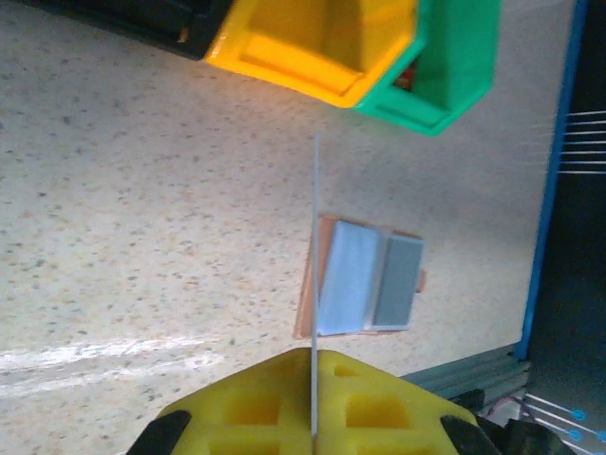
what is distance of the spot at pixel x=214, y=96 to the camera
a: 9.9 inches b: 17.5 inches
a: 9.9 inches
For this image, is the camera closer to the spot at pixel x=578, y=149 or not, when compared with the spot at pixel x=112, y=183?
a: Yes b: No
b: No
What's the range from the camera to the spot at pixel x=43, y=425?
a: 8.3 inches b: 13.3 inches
a: 8.3 inches
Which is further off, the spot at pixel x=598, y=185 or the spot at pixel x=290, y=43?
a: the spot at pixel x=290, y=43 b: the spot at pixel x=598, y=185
b: the spot at pixel x=598, y=185
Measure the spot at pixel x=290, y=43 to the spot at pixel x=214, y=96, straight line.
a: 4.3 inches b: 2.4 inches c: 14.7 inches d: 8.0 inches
b: 2.4 inches
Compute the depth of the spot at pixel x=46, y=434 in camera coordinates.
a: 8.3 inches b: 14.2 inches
a: 8.3 inches
